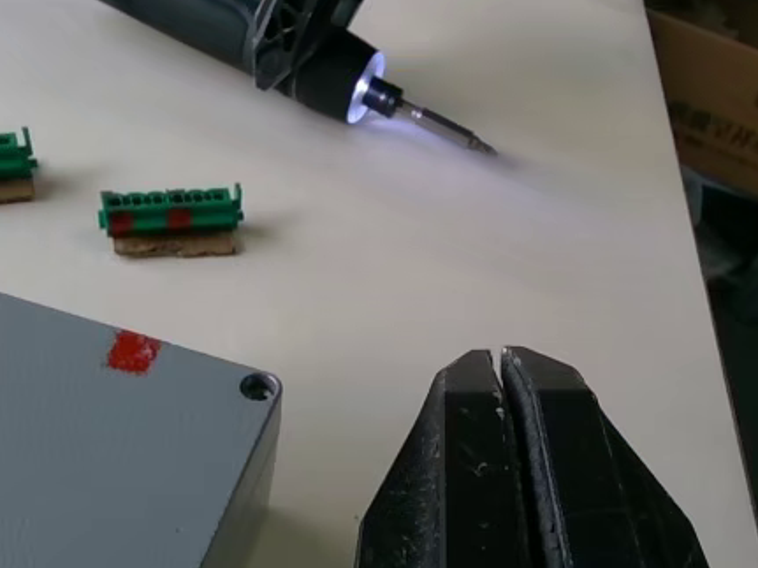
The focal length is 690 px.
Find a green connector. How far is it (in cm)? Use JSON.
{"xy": [169, 211], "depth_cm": 23.5}
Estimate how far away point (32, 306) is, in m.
0.147
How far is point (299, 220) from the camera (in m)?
0.264
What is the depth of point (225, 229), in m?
0.247
